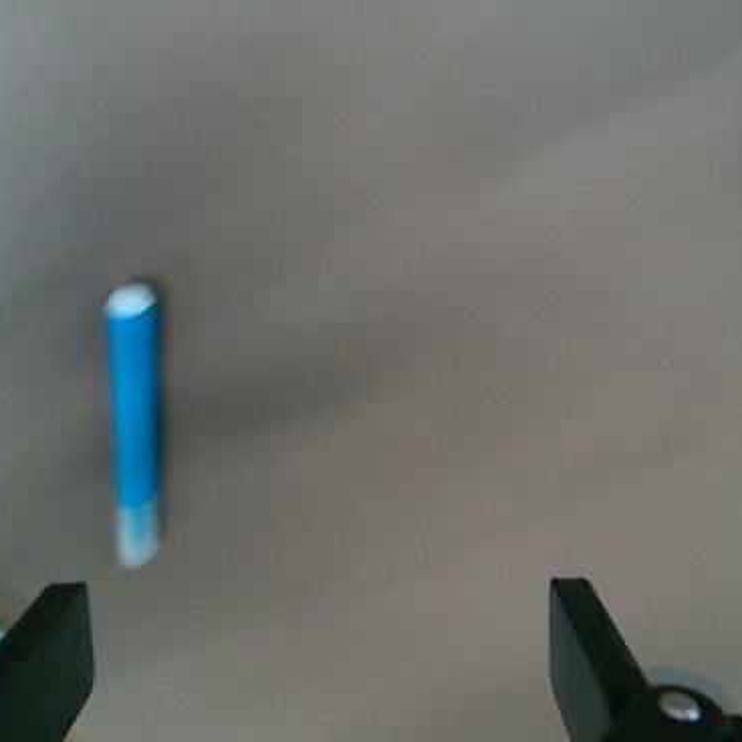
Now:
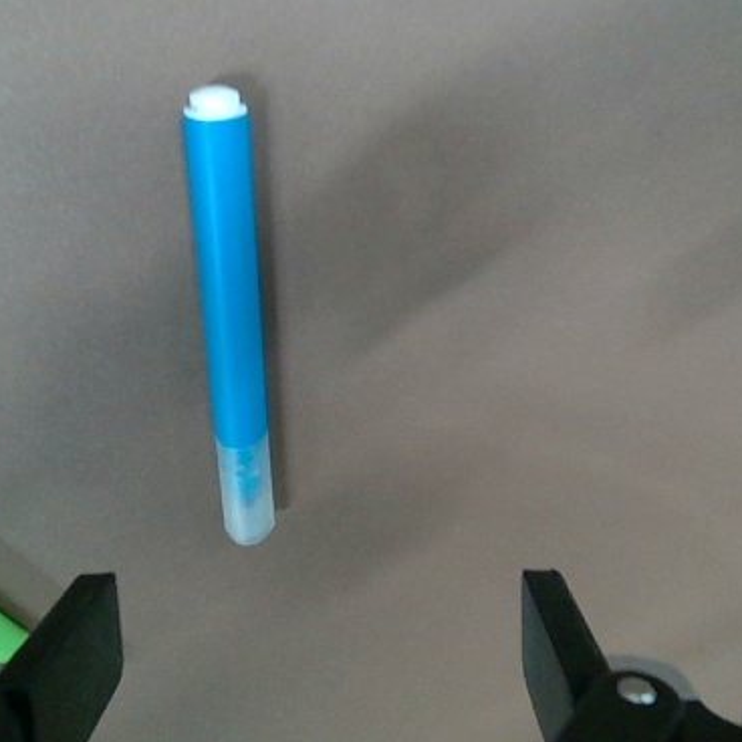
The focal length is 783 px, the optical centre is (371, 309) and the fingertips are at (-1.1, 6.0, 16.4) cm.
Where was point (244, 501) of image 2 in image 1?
[134, 538]
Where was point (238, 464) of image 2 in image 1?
[132, 517]
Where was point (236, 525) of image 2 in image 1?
[127, 555]
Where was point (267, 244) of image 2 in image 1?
[163, 385]
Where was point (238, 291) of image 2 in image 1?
[138, 416]
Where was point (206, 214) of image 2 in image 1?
[117, 377]
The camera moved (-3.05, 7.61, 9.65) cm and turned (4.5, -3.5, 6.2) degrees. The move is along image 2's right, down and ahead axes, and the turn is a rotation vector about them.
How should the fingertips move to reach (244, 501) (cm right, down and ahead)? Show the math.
Same point in image 1: (134, 538)
Lens distortion: small
With the camera's turn undone = (134, 538) rotated by (-4.5, 3.5, -6.2) degrees = (209, 624)
Parallax in y = 624 − 501 = 123 px
Pixels from centre = 624 − 309 = 315 px
Depth = (focal length × move down − pixels from centre × move ahead) / parallax = (783 × 7.61 − 315 × 9.65) / 123 = (5958.63 − 3039.75) / 123 = 2918.88 / 123 = 23.7 cm
Right of the camera = (x − centre x) × depth / focal length = (244 − 371) × 23.7 / 783 = -3.8 cm
Down from the camera = (y − centre y) × depth / focal length = (501 − 309) × 23.7 / 783 = 5.8 cm
From the fingertips = (right, down, depth) − fingertips = (-3.8, 5.8, 23.7) − (-1.1, 6.0, 16.4) = (-2.7, -0.2, 7.3) cm
Between the fingers? no
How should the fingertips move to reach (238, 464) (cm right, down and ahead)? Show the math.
Same point in image 1: (132, 517)
Lens distortion: small
With the camera's turn undone = (132, 517) rotated by (-4.5, 3.5, -6.2) degrees = (205, 603)
Parallax in y = 603 − 464 = 139 px
Pixels from centre = 603 − 309 = 294 px
Depth = (focal length × move down − pixels from centre × move ahead) / parallax = (783 × 7.61 − 294 × 9.65) / 139 = (5958.63 − 2837.1) / 139 = 3121.53 / 139 = 22.5 cm
Right of the camera = (x − centre x) × depth / focal length = (238 − 371) × 22.5 / 783 = -3.8 cm
Down from the camera = (y − centre y) × depth / focal length = (464 − 309) × 22.5 / 783 = 4.5 cm
From the fingertips = (right, down, depth) − fingertips = (-3.8, 4.5, 22.5) − (-1.1, 6.0, 16.4) = (-2.7, -1.5, 6.1) cm
Between the fingers? no
